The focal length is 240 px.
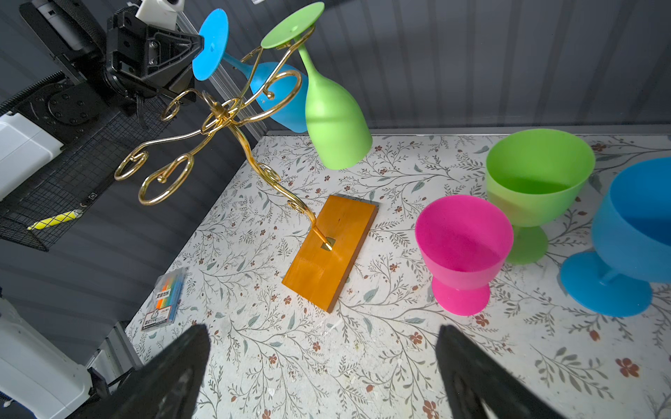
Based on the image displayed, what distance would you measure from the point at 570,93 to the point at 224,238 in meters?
0.79

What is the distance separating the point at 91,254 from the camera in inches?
24.29

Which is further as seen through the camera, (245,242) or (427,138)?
(245,242)

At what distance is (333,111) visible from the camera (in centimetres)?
28.8

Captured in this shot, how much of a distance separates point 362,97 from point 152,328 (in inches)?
30.00

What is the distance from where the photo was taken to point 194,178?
31.16 inches

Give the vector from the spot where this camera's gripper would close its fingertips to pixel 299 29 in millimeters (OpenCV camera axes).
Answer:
(-22, -212, 137)

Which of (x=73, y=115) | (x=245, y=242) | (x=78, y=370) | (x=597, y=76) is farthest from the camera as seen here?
(x=245, y=242)

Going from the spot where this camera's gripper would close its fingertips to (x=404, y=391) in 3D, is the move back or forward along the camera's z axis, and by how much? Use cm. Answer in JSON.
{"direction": "forward", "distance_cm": 22.1}

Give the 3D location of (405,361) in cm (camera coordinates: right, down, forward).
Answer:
(11.7, 20.9, 33.3)

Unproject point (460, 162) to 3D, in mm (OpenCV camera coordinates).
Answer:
(273, -78, 465)

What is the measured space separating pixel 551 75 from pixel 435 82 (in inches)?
6.94

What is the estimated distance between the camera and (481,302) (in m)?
0.33

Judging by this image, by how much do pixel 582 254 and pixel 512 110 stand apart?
0.906 ft

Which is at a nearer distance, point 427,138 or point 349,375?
point 349,375

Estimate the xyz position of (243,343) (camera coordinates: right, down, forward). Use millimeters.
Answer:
(-156, 257, 463)

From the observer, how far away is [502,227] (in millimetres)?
230

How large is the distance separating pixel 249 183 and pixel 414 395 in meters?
0.65

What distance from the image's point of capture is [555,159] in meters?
0.26

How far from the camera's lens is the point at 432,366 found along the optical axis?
31.7cm

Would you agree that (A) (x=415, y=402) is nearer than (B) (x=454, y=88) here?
Yes

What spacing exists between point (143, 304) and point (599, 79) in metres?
1.09

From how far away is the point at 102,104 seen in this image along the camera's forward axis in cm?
31.6

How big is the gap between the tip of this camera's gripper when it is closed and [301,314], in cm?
37.7

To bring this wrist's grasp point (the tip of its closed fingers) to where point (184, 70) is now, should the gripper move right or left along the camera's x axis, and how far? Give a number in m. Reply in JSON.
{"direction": "left", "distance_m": 0.175}

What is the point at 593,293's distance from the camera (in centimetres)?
28.4

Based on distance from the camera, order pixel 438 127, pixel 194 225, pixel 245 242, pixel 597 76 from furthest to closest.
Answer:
pixel 194 225 → pixel 245 242 → pixel 438 127 → pixel 597 76
